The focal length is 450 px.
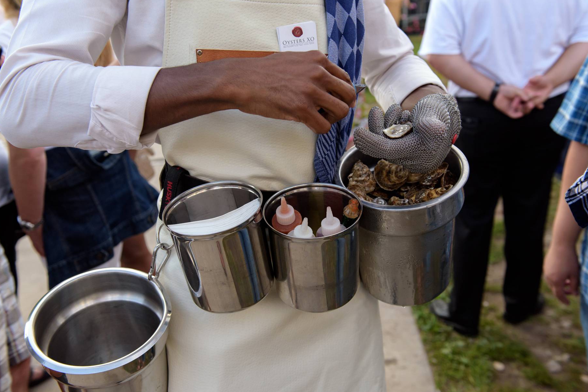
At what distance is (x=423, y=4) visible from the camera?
1103 centimetres

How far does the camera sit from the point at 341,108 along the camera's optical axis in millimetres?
895

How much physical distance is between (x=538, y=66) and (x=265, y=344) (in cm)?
199

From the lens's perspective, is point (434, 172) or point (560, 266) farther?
point (560, 266)

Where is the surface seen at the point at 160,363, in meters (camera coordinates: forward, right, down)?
(1.02, -0.31, 0.38)

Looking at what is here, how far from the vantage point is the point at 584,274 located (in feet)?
4.65

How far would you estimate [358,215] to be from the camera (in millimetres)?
925

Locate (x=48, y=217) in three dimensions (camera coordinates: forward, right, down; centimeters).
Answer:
(213, -117, 10)

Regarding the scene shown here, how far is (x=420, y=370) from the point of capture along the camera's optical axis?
2311 mm

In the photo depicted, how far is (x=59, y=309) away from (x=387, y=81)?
1.06m

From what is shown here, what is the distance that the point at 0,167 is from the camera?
2071 millimetres

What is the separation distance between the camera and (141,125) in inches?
33.8

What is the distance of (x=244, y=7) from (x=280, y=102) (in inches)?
9.8

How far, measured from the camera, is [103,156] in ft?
7.04

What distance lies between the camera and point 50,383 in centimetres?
238

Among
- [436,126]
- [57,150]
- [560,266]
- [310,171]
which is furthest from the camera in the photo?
[57,150]

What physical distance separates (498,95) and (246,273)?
1772mm

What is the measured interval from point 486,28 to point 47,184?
87.5 inches

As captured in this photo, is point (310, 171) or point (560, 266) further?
point (560, 266)

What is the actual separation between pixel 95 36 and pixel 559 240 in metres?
1.52

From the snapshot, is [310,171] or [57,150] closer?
[310,171]

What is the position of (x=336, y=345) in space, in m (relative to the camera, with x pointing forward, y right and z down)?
(1.19, 0.11, 0.39)

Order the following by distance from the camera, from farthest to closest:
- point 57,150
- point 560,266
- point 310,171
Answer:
point 57,150, point 560,266, point 310,171
